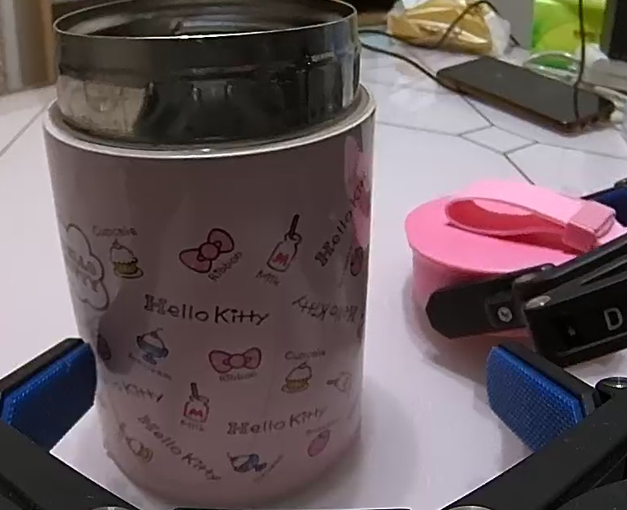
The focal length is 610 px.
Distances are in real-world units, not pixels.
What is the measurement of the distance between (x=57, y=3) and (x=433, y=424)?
3.181 feet

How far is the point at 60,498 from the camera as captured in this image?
6.9 cm

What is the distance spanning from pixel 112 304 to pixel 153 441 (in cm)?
4.3

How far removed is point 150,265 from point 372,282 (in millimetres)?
157

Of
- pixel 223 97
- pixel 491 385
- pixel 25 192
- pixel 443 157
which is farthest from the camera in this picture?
pixel 443 157

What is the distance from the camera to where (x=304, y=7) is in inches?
5.88

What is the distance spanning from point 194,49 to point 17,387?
0.073 m

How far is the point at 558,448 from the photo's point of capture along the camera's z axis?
0.080 metres

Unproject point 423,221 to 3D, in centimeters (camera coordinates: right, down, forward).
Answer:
(4.4, -1.3, 24.5)

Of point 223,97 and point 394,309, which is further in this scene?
point 394,309

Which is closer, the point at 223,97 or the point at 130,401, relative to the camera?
the point at 223,97

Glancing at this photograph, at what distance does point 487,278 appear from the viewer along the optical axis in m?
0.194

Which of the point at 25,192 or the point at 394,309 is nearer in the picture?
the point at 394,309

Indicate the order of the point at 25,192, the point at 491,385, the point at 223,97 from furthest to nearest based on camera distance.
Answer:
the point at 25,192, the point at 491,385, the point at 223,97

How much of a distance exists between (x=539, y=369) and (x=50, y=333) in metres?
0.187

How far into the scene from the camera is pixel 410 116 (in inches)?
18.46

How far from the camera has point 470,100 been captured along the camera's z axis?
511mm

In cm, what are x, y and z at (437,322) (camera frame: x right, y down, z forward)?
(4.3, 2.4, 21.0)

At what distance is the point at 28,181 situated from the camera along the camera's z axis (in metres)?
0.354

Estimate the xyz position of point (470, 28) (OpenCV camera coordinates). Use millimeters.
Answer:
(183, -256, 656)

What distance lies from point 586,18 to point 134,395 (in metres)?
0.593

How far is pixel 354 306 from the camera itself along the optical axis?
15.6 centimetres

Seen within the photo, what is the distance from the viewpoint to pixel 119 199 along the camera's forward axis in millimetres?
120
